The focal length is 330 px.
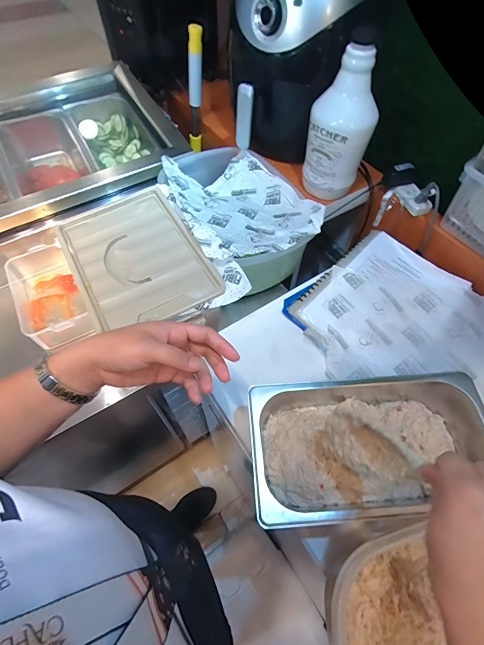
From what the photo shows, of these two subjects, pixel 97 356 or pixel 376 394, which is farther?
pixel 376 394

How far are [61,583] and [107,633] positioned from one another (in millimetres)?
37

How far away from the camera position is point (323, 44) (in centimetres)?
61.6

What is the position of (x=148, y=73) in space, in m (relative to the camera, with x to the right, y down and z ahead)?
(-0.257, -0.688, 0.908)

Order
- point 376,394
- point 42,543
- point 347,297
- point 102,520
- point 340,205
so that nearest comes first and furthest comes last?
point 42,543, point 102,520, point 376,394, point 347,297, point 340,205

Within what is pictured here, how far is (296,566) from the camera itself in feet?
2.840

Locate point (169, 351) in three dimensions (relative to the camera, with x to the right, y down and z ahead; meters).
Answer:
(-0.072, 0.029, 0.327)

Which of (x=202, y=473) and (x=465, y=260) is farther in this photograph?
(x=202, y=473)

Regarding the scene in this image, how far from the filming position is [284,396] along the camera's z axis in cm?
51.0

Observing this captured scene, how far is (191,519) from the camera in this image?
3.859ft

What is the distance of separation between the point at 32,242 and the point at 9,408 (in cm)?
50.4

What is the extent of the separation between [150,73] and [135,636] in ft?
3.756

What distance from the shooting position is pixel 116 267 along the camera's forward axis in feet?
1.970

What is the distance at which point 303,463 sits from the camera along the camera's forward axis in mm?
440

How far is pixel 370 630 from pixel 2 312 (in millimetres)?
835

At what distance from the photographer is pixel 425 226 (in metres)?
0.723

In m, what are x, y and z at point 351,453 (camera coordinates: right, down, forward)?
(0.127, 0.152, 0.381)

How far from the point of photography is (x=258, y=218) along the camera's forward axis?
0.699m

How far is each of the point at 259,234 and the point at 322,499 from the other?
47.7 cm

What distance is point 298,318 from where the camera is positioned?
629mm

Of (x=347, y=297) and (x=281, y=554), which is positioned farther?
(x=281, y=554)

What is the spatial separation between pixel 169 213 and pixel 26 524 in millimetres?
578

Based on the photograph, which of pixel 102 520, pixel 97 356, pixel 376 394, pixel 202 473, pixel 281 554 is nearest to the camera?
pixel 102 520
